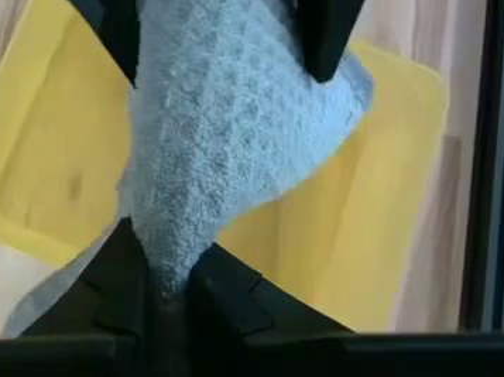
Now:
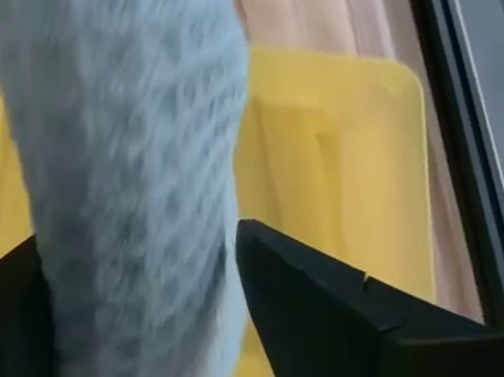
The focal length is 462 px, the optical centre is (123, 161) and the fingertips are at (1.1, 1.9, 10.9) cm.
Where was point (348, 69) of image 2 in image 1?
[394, 70]
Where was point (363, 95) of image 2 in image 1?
[398, 99]
